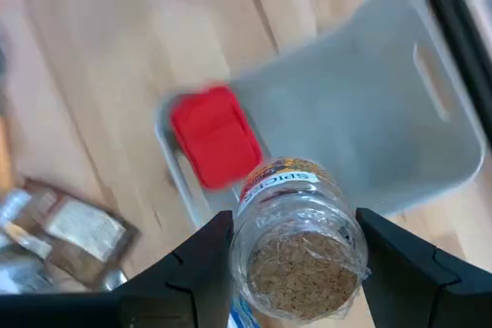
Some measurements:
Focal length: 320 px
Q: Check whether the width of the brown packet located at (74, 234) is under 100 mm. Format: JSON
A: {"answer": true}
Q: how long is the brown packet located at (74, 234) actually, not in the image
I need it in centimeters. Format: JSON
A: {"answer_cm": 11}
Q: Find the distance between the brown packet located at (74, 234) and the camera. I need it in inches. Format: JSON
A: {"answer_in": 12}
